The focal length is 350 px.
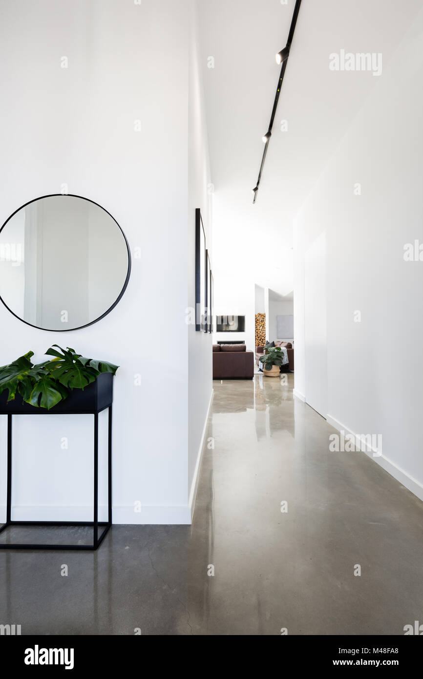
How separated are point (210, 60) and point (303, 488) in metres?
3.31

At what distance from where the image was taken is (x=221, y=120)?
359 centimetres

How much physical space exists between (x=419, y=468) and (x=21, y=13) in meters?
3.57

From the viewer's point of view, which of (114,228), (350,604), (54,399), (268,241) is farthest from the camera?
(268,241)

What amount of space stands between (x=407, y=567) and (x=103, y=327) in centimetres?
184

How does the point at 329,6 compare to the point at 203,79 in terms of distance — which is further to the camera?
the point at 203,79

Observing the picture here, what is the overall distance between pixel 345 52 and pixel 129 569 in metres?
3.65

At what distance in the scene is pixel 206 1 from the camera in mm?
2256

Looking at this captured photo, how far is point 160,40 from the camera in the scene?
191cm

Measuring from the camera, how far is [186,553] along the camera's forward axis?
1.61 meters

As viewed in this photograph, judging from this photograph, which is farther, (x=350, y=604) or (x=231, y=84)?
(x=231, y=84)

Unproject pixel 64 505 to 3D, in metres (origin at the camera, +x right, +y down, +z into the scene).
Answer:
(-0.80, 0.90, 1.91)

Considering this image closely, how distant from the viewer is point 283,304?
16.1 meters

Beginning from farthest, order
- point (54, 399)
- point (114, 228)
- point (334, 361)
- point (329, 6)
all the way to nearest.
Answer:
point (334, 361), point (329, 6), point (114, 228), point (54, 399)

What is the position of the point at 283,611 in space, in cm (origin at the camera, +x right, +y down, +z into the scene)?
(26, 98, 125)

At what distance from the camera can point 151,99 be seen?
191 centimetres

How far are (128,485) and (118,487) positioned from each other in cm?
5

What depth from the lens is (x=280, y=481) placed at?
2434 millimetres

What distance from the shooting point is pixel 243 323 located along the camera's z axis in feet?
39.2

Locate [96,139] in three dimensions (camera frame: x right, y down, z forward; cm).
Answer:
(-63, -110, 192)

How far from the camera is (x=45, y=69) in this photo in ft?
6.37

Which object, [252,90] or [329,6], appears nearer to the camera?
[329,6]

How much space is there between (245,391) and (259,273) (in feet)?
20.0
